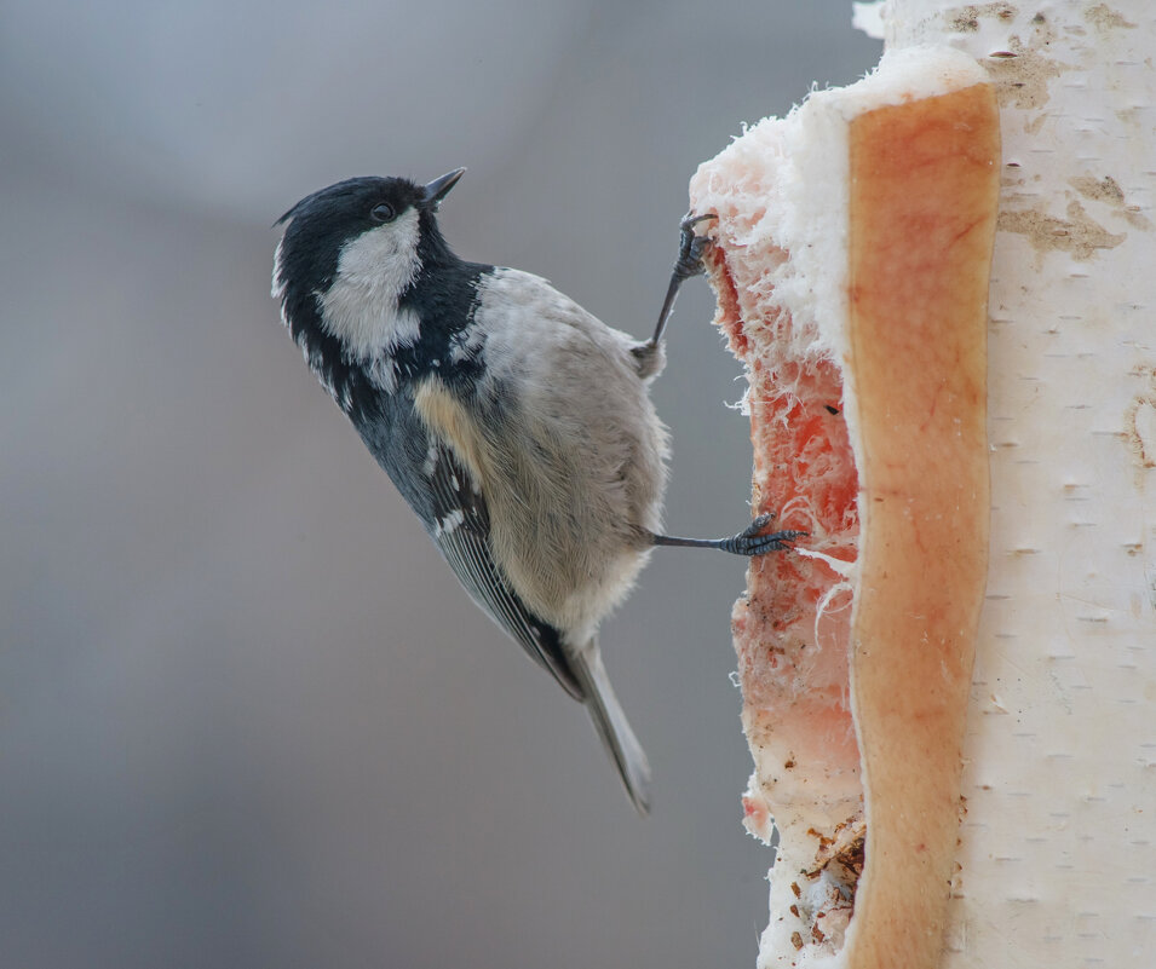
What's farther from the viewpoint: the small bird at (495,420) or pixel (878,650)? Answer: the small bird at (495,420)
Is distance camera to pixel (529,600) smaller than 10cm? Answer: no
Camera-to-pixel (1064,450) range, in centimetres? Answer: 15.8cm
Estimate the distance that separates the small bird at (495,420) and pixel (830,792). (in centimetres) Answer: 8.1cm
So how far away from us is pixel (830,792) in this picture, in centimetres? Answer: 18.0cm
